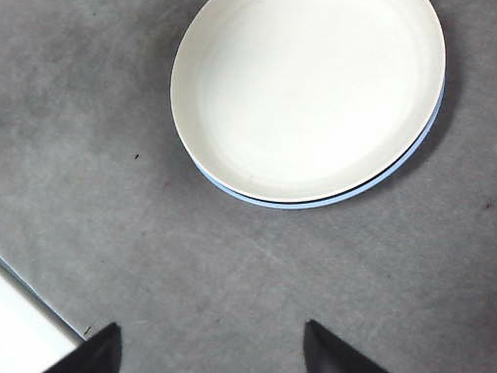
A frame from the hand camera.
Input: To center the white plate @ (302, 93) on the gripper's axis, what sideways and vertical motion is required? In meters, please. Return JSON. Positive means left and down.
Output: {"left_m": -0.074, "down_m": -0.045}
